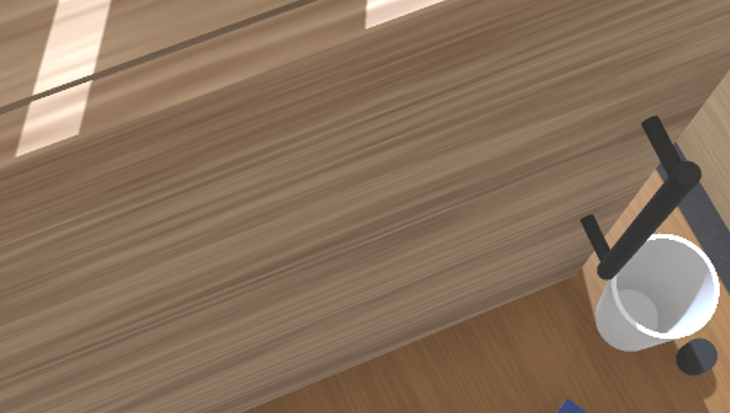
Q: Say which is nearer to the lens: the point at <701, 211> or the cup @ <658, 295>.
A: cup @ <658, 295>
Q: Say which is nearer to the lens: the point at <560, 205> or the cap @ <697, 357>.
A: point at <560, 205>
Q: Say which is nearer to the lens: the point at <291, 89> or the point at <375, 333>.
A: point at <291, 89>
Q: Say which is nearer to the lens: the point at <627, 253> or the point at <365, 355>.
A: point at <627, 253>
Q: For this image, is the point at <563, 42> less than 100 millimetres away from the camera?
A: Nope.
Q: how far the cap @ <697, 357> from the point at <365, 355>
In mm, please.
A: 225
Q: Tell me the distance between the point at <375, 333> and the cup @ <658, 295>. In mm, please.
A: 211
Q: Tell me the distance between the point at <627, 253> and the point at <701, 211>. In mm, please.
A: 980
